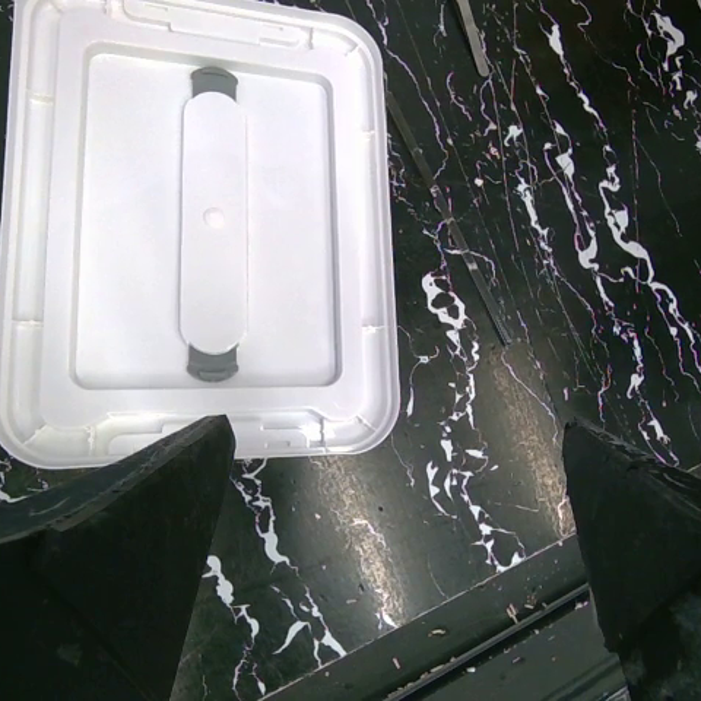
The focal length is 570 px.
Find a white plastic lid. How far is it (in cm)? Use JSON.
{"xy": [196, 247], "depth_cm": 34.2}
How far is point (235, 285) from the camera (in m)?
0.345
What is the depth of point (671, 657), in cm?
8.9
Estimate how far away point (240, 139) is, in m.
0.362
